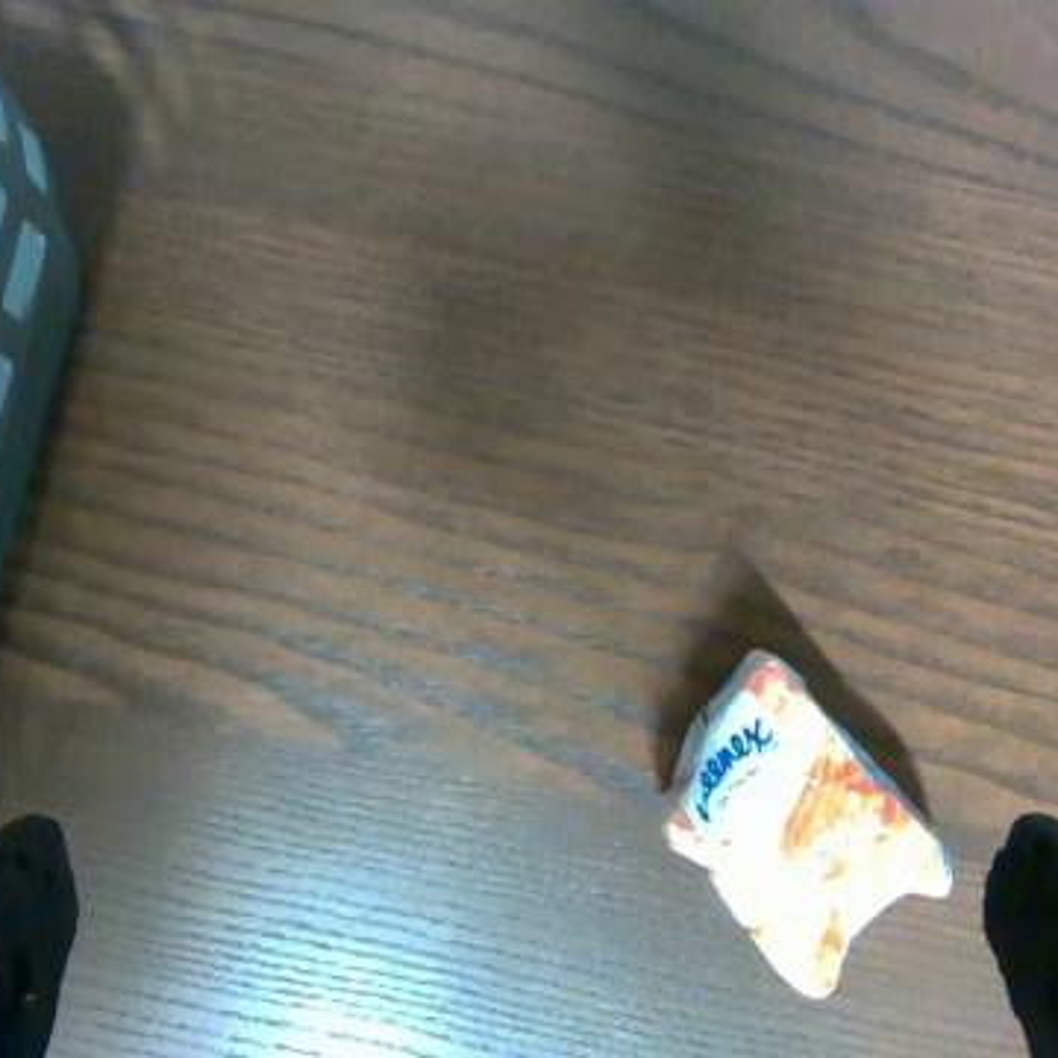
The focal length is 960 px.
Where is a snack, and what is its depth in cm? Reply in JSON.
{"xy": [809, 839], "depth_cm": 21.5}
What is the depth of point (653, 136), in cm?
27.5
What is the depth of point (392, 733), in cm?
25.6
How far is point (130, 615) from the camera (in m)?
0.258
